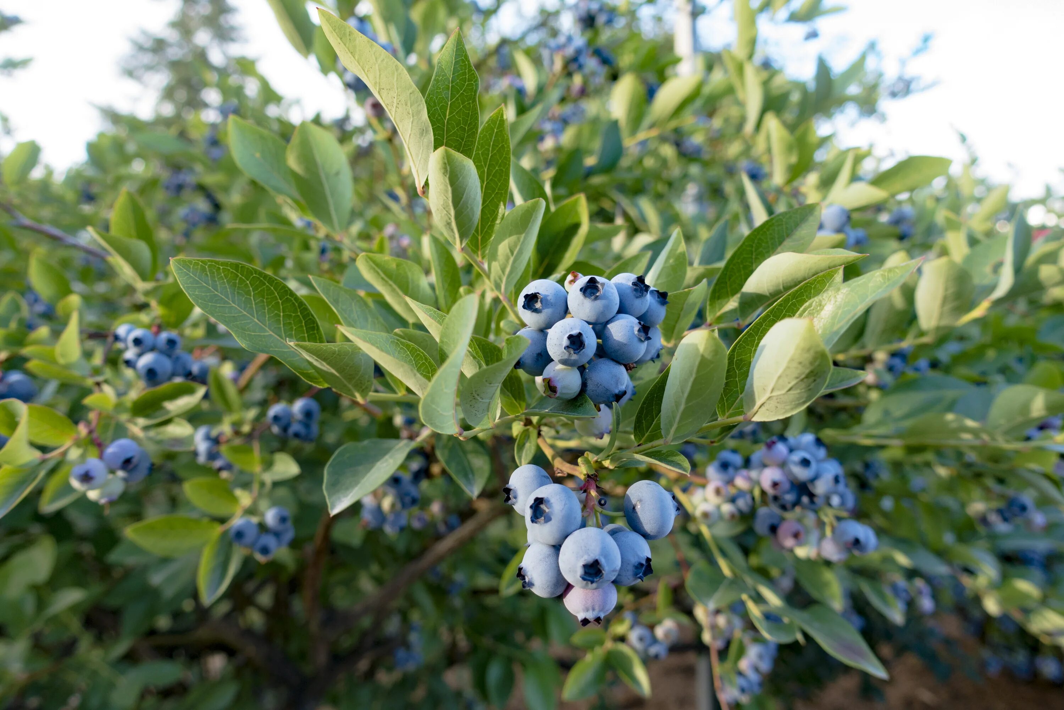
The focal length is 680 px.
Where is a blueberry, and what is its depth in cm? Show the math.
Position in the image: (551, 514)
Endpoints: (538, 542), (564, 486)
Size in the image = √((564 − 538)² + (542 − 486)²) = 62 px
Actual size ≈ 1.5 cm
Distance = focal length × actual size / size in the image = 680 × 1.5 / 62 = 16.5 cm
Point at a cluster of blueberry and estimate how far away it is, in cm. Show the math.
Position in the image: (785, 496)
Endpoints: (707, 468), (875, 532)
Size in the image = √((875 − 707)² + (532 − 468)²) = 180 px
Actual size ≈ 8.1 cm
Distance = focal length × actual size / size in the image = 680 × 8.1 / 180 = 30.6 cm
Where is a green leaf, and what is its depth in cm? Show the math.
Position in the image: (386, 89)
Endpoints: (325, 11), (427, 175)
Size in the image = √((427 − 325)² + (175 − 11)²) = 193 px
Actual size ≈ 5.2 cm
Distance = focal length × actual size / size in the image = 680 × 5.2 / 193 = 18.3 cm
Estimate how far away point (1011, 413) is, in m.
0.28
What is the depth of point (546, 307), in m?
0.18
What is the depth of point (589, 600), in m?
0.17
